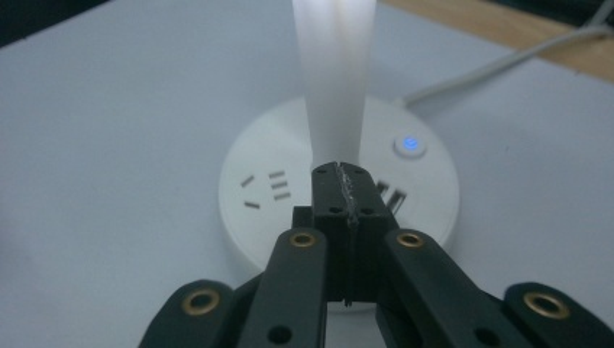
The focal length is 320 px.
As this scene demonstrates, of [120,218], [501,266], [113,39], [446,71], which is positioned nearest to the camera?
[501,266]

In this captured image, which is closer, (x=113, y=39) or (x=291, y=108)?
(x=291, y=108)

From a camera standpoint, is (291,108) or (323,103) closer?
(323,103)

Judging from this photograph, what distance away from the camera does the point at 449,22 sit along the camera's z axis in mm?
292

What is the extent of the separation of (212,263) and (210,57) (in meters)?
0.178

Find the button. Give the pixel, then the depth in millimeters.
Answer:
(410, 145), 156 millimeters

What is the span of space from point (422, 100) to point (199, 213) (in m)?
0.163

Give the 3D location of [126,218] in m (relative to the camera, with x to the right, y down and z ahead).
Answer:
(-0.102, 0.025, 0.178)

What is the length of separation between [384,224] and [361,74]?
4.6 cm

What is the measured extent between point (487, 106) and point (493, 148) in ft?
0.122

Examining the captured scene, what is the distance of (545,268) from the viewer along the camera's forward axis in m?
0.148

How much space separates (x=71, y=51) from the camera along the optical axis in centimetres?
27.9

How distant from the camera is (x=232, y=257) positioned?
0.161 metres

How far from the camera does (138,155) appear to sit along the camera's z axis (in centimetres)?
20.4

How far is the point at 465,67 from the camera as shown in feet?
0.772

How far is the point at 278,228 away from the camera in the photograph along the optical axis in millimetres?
137

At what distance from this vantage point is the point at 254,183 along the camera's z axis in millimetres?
151

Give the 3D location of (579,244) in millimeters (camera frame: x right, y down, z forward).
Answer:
(135, 35, 154)
